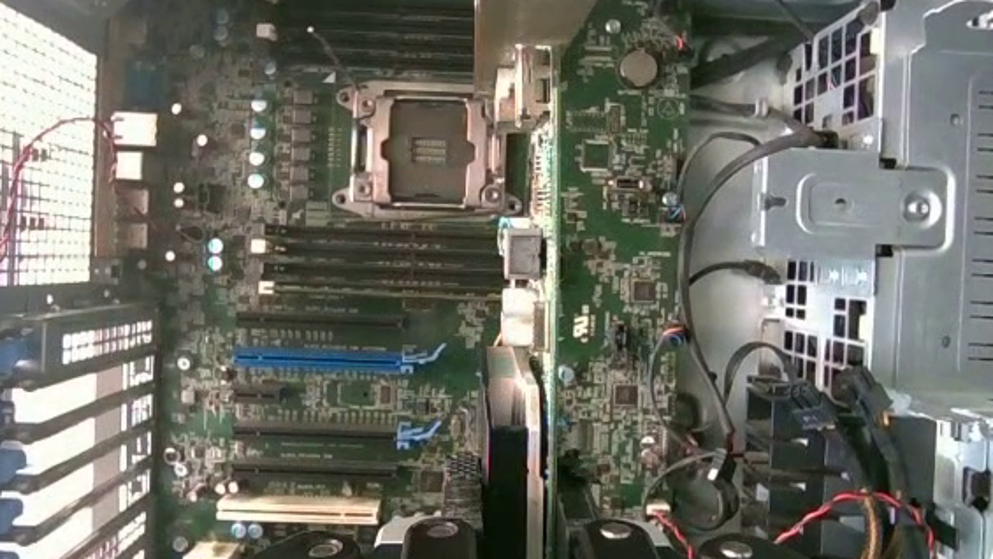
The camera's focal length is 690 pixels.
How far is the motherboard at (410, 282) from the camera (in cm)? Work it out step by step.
True span ≈ 28.3 cm
Opposite edges: (160, 282), (674, 282)
Span in the image = 674 - 160 = 514 px
Distance = focal length * true span / span in the image = 690 * 28.3 / 514 = 38.0 cm
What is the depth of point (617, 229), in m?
0.385
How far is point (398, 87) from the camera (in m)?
0.379
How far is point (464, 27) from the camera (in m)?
0.379
